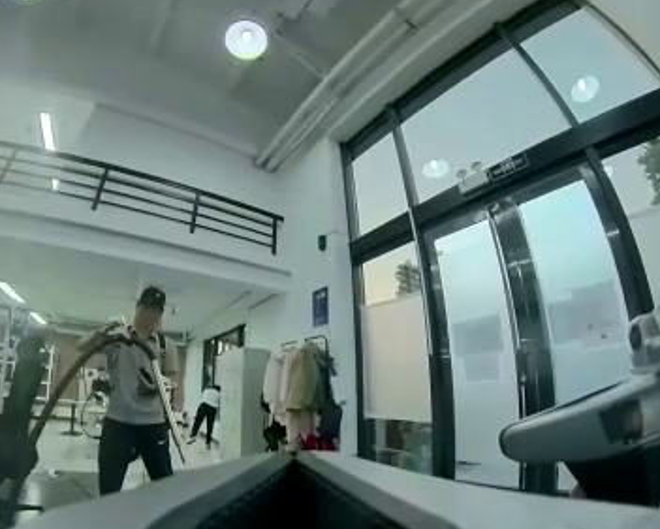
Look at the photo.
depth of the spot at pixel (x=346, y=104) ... 12.0ft.
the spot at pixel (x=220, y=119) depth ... 13.7ft.
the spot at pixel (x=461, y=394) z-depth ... 6.7ft.
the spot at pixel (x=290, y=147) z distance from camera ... 13.8ft.
